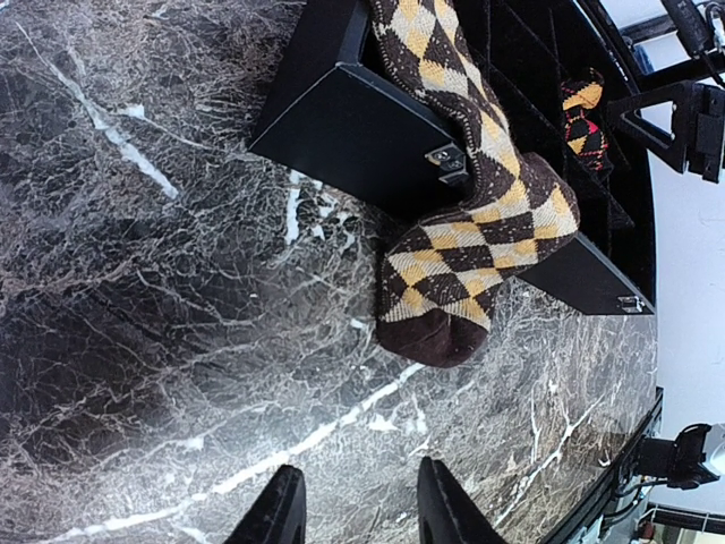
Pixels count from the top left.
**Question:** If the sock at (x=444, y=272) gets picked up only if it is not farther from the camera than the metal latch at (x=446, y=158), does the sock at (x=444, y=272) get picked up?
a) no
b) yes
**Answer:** a)

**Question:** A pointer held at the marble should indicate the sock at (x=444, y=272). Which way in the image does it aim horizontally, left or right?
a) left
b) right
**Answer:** b)

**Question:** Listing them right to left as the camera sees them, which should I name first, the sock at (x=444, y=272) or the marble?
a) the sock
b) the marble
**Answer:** a)

